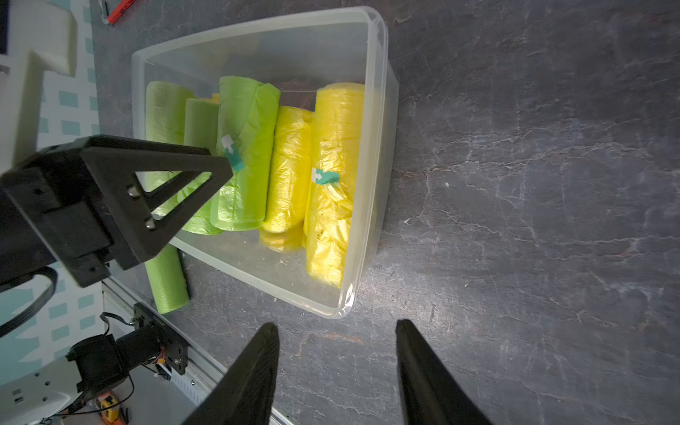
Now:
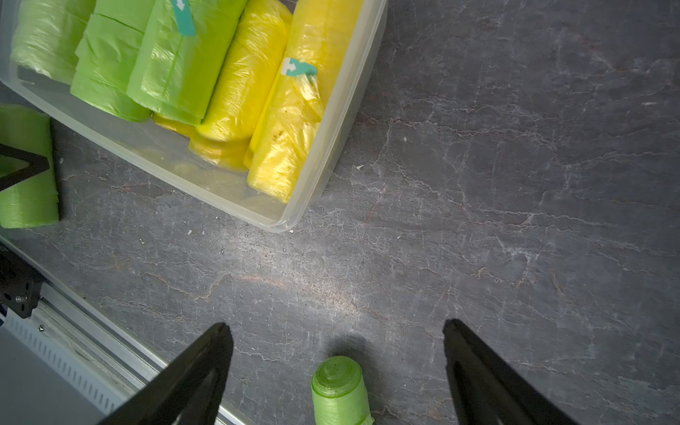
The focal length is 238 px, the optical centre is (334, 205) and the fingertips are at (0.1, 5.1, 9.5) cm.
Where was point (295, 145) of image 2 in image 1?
[336, 240]
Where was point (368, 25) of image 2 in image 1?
[374, 118]
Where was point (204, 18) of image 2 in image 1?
[248, 151]
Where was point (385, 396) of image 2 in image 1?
out of view
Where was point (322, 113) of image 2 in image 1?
[351, 207]
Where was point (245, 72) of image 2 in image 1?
[287, 173]
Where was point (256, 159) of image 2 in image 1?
[309, 250]
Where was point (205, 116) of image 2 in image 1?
[265, 216]
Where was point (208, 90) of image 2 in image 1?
[263, 196]
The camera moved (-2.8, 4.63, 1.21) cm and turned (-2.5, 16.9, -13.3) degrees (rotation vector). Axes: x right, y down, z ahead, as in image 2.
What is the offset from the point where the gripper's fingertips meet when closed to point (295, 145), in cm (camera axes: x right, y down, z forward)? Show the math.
In image 1: (336, 240)
Lens distortion: small, but non-square pixels can throw off triangulation
Depth by eye ~ 15.4 cm
Right of the camera ~ -2.5 cm
Down from the camera ~ -3.6 cm
From the fingertips = (right, down, depth) - fingertips = (-2.5, -3.6, 15.4) - (0.1, 5.1, 9.5) = (-2.6, -8.7, 5.9) cm
Is that point where the fingertips would close? no
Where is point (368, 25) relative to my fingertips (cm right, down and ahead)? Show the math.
In image 1: (374, 118)
Lens distortion: small, but non-square pixels can throw off triangulation
Depth by eye ~ 13.3 cm
Right of the camera ~ 1.9 cm
Down from the camera ~ -9.4 cm
From the fingertips = (right, down, depth) - fingertips = (1.9, -9.4, 13.3) - (0.1, 5.1, 9.5) = (1.8, -14.5, 3.8) cm
Is that point where the fingertips would close? no
